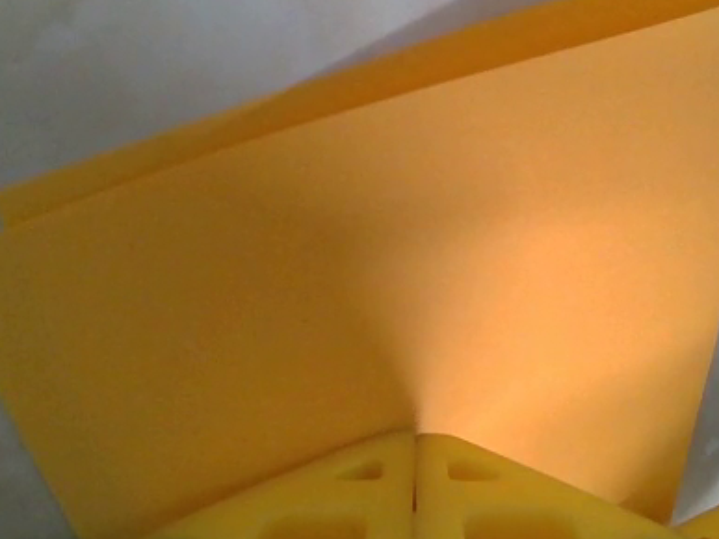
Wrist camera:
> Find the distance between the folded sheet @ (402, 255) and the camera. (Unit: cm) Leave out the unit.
7.8
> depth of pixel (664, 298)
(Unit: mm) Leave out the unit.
115
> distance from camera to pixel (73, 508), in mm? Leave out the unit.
68
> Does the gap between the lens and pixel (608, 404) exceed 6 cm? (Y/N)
Y.
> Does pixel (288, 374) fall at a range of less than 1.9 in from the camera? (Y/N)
N.
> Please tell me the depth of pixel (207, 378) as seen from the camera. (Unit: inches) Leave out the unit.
2.8
